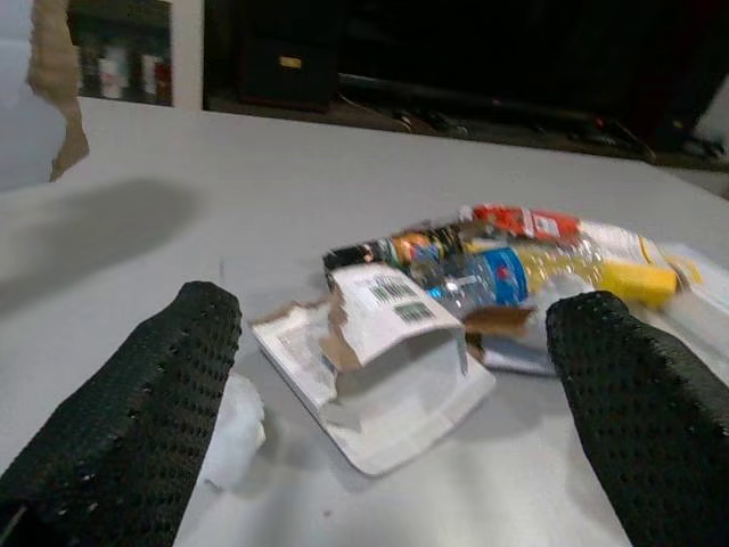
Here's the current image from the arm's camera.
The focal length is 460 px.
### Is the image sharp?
No, it is somewhat blurry and grainy.

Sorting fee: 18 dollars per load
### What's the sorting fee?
The sorting fee is 18 dollars per load.

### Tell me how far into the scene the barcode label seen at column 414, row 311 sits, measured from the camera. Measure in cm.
About 25cm.

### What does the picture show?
Two black textured gripper fingers face a torn white carton and a pile of bottles and packaging on a pale surface.

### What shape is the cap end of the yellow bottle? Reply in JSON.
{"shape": "cylindrical"}

